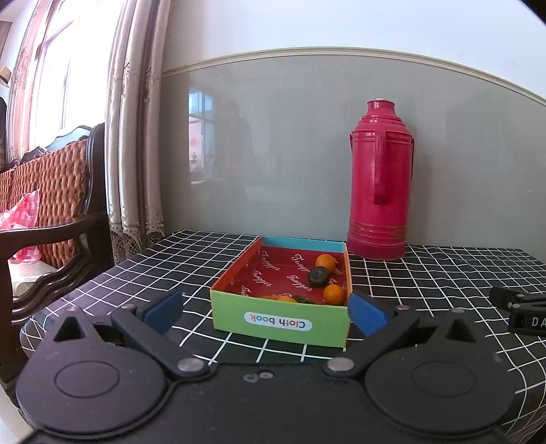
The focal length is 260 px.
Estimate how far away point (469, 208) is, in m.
0.577
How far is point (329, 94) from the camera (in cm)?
62.2
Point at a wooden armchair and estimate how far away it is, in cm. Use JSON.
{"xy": [51, 212], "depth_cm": 75.8}
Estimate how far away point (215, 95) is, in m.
0.707
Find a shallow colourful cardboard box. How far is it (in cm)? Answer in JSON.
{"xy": [273, 323], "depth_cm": 28.1}
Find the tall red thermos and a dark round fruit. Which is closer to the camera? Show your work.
Tall red thermos: pixel (381, 184), depth ≈ 47.9 cm
Dark round fruit: pixel (319, 277), depth ≈ 41.7 cm
Comparison: 41.7 < 47.9
Closer to the camera: dark round fruit
